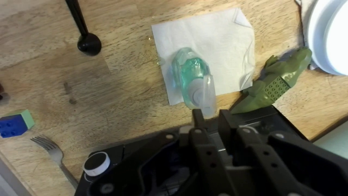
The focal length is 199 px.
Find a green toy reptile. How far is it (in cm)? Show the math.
Pixel: (272, 85)
Endpoints: (250, 111), (300, 48)
Apparent size = sqrt((300 - 250)^2 + (111 - 48)^2) = 80 px
True size ≈ 12.9 cm
Depth = focal length * true size / apparent size = 199 * 12.9 / 80 = 32.1 cm
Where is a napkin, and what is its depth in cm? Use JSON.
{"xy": [225, 54], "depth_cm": 34.7}
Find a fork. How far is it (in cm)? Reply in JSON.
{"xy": [56, 156], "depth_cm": 40.6}
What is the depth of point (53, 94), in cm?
36.1
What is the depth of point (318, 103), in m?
0.398
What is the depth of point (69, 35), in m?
0.323
